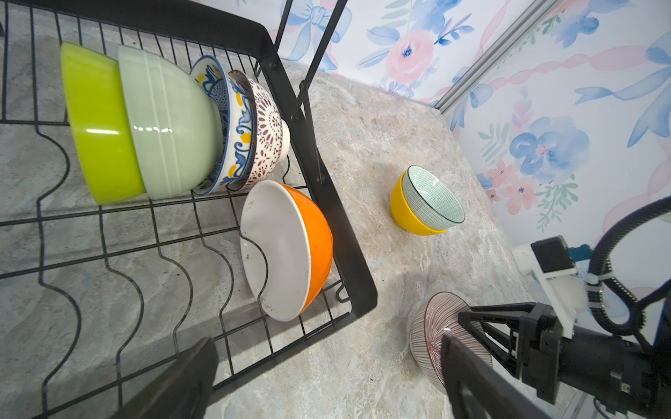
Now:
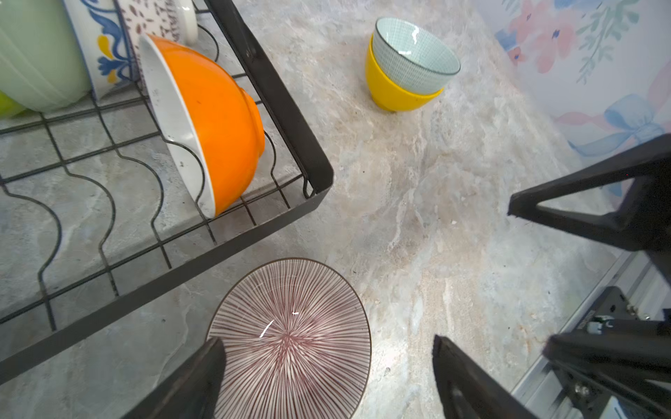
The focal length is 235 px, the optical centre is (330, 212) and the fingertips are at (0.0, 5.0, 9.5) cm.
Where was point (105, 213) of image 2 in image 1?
[172, 291]
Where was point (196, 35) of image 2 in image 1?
[282, 160]
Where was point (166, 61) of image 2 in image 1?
[300, 211]
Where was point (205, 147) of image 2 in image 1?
[311, 285]
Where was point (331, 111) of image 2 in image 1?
[361, 222]
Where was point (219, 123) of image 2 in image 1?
[320, 263]
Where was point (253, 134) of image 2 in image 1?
[330, 262]
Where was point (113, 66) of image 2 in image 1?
[227, 180]
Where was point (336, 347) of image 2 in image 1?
out of view
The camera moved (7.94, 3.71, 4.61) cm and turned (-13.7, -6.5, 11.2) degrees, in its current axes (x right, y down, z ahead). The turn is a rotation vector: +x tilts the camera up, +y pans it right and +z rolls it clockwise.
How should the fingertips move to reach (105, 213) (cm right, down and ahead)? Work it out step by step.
In image 1: (172, 291)
Lens distortion: small
Corrected for the turn = (172, 291) rotated by (13.7, 6.5, -11.2) degrees = (227, 252)
Shift in x = 227 − 105 = 122 px
Pixels from centre = 227 − 330 = -103 px
Depth = (focal length × move right − pixels from centre × move ahead) ÷ shift = (235 × 7.94 − (-103) × 4.61) ÷ 122 = (1865.9 − (-474.83)) ÷ 122 = 2340.73 ÷ 122 = 19.2 cm
Right of the camera = (x − centre x) × depth ÷ focal length = (105 − 330) × 19.2 ÷ 235 = -18.4 cm
Down from the camera = (y − centre y) × depth ÷ focal length = (213 − 212) × 19.2 ÷ 235 = 0.1 cm
From the fingertips = (right, down, depth) − fingertips = (-18.4, 0.1, 19.2) − (0.0, 5.0, 9.5) = (-18.4, -4.9, 9.7) cm
If I closed now, would that point be between the fingertips? no
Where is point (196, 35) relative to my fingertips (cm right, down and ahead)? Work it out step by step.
In image 1: (282, 160)
Lens distortion: small
Corrected for the turn = (282, 160) rotated by (13.7, 6.5, -11.2) degrees = (291, 107)
Shift in x = 291 − 196 = 95 px
Pixels from centre = 291 − 330 = -39 px
Depth = (focal length × move right − pixels from centre × move ahead) ÷ shift = (235 × 7.94 − (-39) × 4.61) ÷ 95 = (1865.9 − (-179.79)) ÷ 95 = 2045.69 ÷ 95 = 21.5 cm
Right of the camera ≈ -12.3 cm
Down from the camera ≈ -15.3 cm
From the fingertips = (right, down, depth) − fingertips = (-12.3, -15.3, 21.5) − (0.0, 5.0, 9.5) = (-12.3, -20.3, 12.0) cm
If I closed now, would that point be between the fingertips? no
